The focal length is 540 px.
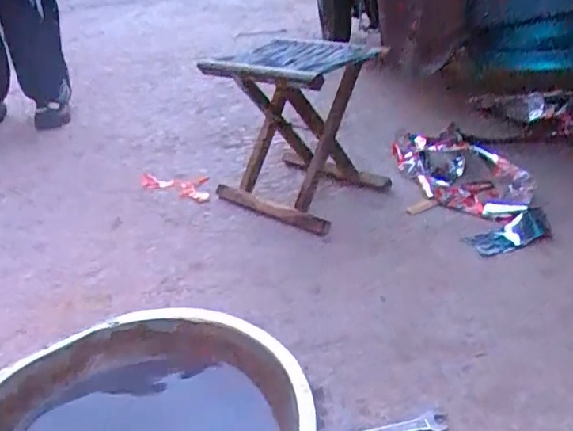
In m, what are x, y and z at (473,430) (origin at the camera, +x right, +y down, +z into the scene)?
(0.217, 0.249, 0.629)

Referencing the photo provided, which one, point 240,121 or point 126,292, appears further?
point 240,121

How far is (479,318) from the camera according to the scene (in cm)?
77.8

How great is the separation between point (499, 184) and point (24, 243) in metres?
0.982

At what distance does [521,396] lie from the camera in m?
0.672

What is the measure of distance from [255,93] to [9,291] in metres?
0.570

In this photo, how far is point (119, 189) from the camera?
1290 mm

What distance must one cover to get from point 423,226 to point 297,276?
27.4cm

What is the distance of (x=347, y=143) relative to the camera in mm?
1427

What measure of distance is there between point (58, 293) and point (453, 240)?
0.703 metres

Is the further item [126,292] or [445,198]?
[445,198]

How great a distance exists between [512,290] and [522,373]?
16.0 cm

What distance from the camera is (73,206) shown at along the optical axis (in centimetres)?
120.2

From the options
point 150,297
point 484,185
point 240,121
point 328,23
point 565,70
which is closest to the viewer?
point 150,297

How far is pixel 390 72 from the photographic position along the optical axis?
127.6cm

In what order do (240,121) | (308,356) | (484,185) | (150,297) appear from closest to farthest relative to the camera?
1. (308,356)
2. (150,297)
3. (484,185)
4. (240,121)

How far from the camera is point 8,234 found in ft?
3.783

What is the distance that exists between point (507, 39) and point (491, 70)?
0.078 metres

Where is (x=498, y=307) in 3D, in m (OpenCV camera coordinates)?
(0.310, 0.134, 0.796)

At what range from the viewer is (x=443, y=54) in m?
1.250

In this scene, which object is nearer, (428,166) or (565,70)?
(428,166)

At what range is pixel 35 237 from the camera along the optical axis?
1117 millimetres

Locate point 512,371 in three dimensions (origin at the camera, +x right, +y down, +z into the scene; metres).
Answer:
(0.292, 0.202, 0.703)
